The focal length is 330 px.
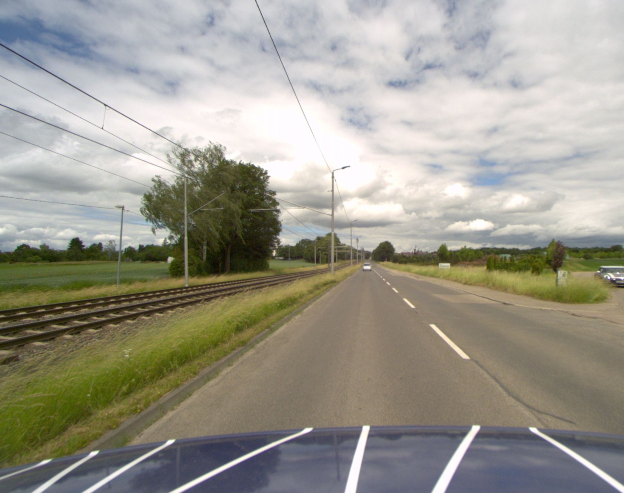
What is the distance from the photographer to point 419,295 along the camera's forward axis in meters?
15.2

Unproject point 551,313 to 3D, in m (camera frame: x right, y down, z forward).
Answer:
(8.06, 2.24, 9.65)

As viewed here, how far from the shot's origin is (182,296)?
734 inches

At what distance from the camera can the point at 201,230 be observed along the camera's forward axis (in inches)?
1515

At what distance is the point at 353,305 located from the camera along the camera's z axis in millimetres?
12559

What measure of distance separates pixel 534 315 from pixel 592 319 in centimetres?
157

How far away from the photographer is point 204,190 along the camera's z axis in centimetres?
3959

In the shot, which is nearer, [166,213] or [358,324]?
[358,324]

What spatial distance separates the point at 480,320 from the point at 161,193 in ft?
127

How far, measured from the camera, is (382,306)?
468 inches

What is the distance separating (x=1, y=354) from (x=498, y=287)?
18692 mm

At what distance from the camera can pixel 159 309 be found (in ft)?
46.9

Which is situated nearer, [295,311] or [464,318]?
[464,318]

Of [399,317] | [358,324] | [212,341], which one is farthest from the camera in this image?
[399,317]

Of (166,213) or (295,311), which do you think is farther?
(166,213)

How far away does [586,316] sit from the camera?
28.9 feet

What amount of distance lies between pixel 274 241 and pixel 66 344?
145 ft

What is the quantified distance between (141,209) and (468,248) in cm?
6593

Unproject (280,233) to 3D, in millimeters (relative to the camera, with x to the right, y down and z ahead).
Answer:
(-4313, -1918, 51578)

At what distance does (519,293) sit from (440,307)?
19.0ft

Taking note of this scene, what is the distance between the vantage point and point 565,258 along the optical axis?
3307cm

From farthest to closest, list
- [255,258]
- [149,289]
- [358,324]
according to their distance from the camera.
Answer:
[255,258] → [149,289] → [358,324]

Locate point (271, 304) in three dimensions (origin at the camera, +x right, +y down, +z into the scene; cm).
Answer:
(-103, 163, 925)
